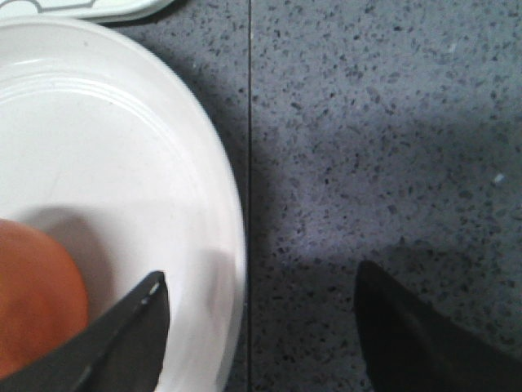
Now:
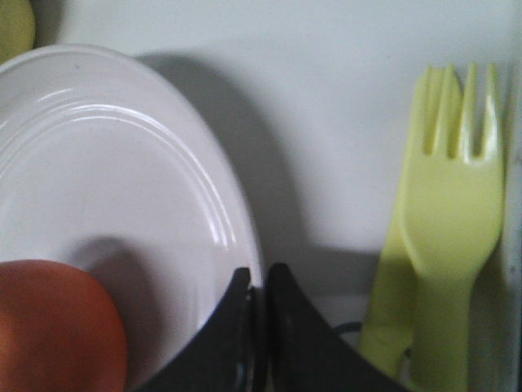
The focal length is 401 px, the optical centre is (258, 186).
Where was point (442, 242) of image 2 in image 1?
out of view
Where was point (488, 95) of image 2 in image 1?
out of view
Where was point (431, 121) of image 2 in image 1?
out of view
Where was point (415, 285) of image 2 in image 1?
out of view
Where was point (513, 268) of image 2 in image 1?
out of view
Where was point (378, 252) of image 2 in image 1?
out of view
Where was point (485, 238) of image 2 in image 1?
out of view
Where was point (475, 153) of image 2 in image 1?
out of view
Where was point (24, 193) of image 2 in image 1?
out of view
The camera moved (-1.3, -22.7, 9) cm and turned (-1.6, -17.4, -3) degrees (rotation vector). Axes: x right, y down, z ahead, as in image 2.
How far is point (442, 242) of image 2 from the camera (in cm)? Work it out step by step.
Same point in image 1: out of view, so can't triangulate
Estimated depth ≈ 10.2 cm
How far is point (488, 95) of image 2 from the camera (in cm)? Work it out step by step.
Same point in image 1: out of view, so can't triangulate
Estimated depth ≈ 10.4 cm
